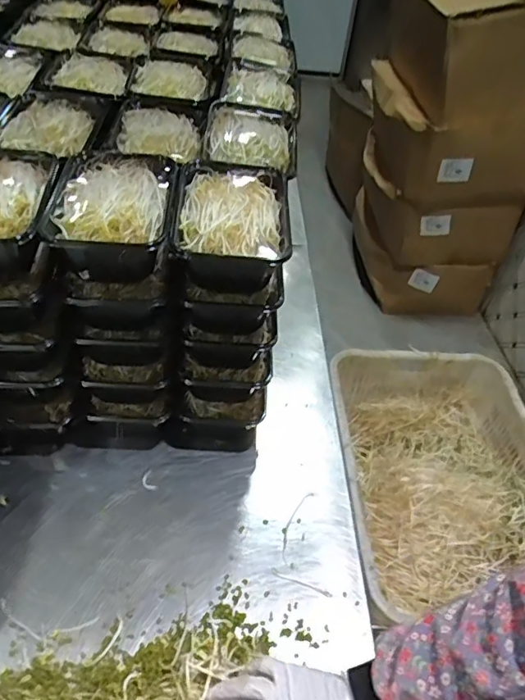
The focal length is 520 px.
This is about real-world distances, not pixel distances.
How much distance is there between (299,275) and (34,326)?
560mm

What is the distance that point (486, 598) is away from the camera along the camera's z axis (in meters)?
0.441

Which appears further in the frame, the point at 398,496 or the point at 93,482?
the point at 398,496

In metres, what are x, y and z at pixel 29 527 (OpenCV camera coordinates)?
(-0.276, 0.210, 0.617)

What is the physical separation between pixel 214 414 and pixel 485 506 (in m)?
0.650

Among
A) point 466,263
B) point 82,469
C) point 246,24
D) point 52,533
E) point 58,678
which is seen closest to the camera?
point 58,678

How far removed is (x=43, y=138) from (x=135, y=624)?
1.886ft

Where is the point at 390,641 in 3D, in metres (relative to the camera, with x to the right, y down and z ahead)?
(0.117, 0.267, 0.477)

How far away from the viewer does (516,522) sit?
103.9 centimetres

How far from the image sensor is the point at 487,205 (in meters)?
1.950

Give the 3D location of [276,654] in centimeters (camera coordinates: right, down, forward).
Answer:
(1.5, 31.8, 54.4)

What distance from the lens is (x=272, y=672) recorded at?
0.496 metres

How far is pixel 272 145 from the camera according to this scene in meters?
0.671

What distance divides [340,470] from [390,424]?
1.894ft

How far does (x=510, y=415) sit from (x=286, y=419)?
0.695 metres

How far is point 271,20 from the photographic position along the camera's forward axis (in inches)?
41.61

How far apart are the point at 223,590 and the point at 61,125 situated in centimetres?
59.6

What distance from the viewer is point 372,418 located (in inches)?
49.48

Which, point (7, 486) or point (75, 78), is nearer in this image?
point (7, 486)

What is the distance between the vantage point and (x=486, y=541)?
1020 millimetres

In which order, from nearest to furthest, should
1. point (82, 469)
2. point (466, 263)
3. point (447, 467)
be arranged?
point (82, 469), point (447, 467), point (466, 263)

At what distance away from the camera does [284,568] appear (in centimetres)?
61.1
